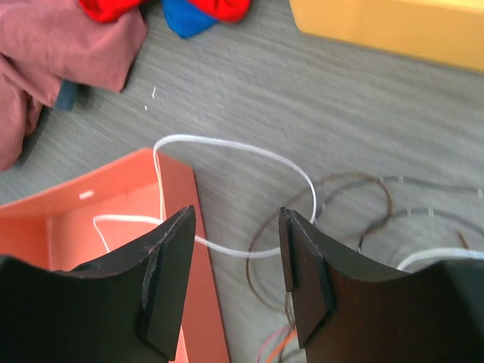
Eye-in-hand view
In this wrist-cam shot, is the blue cloth at pixel (184, 18) right of the fingers?
A: No B: Yes
Answer:
A
Operator question: is the pink garment at pixel (53, 43) to the gripper's left in this view?
A: Yes B: No
Answer:
A
gripper has to go left to reach the orange tray at pixel (48, 231)?
A: No B: Yes
Answer:
B
Forward gap along the gripper's pointing direction between gripper tips and the orange tray at pixel (48, 231)?
A: 0.076 metres B: 0.327 metres C: 0.158 metres
Answer:
A
